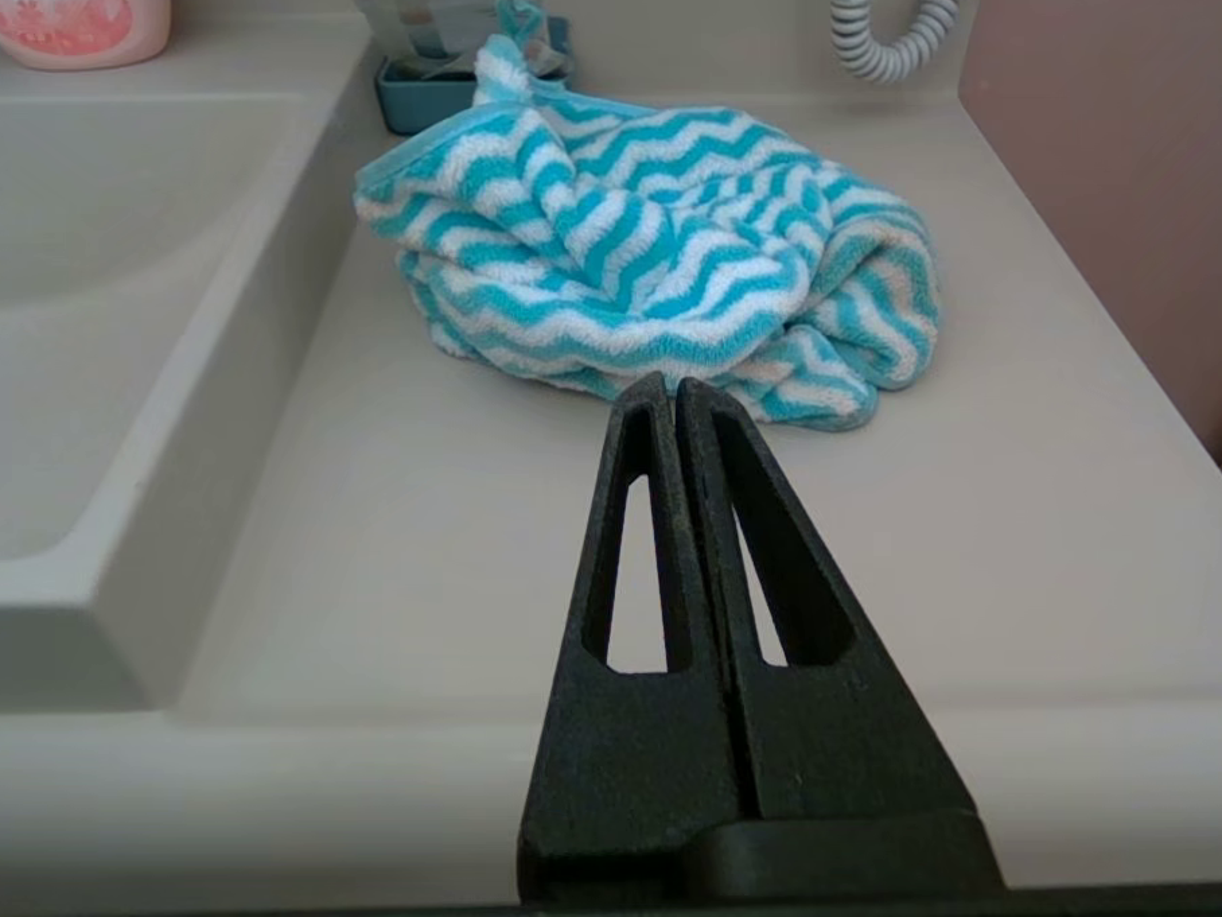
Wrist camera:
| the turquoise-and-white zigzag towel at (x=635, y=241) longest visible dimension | 0.234 metres |
